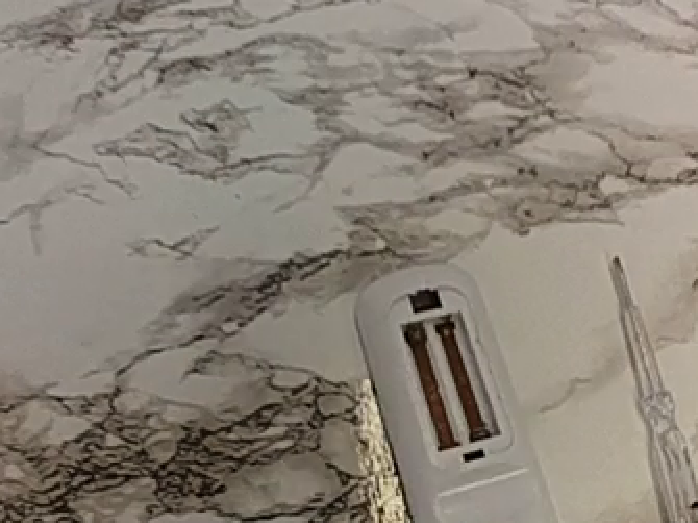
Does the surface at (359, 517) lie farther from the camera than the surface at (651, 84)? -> no
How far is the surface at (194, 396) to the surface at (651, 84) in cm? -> 25.6
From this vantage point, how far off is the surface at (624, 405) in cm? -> 24.2
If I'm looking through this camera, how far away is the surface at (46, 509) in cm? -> 22.5
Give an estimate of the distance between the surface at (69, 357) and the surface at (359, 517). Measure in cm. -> 12.3
